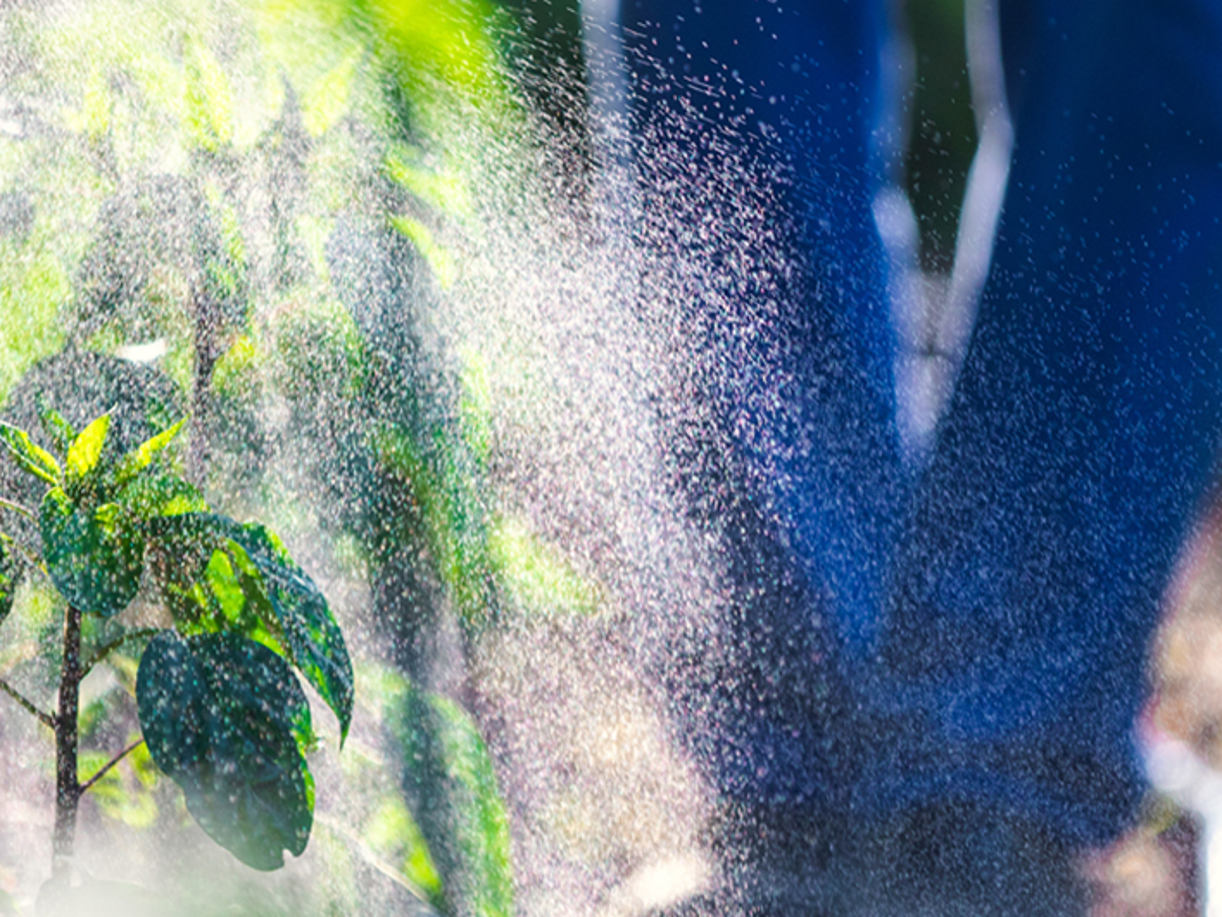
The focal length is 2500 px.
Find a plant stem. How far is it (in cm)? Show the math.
Pixel: (66, 748)
Edges: (62, 876), (73, 610)
Size in the image = √((73 − 62)² + (876 − 610)²) = 266 px
Physical size ≈ 8.4 cm
Distance = focal length × physical size / size in the image = 2500 × 8.4 / 266 = 78.9 cm
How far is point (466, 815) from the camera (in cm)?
86.2
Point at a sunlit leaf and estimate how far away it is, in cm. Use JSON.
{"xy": [459, 814], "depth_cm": 86.1}
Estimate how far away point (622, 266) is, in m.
1.08
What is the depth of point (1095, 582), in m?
1.09
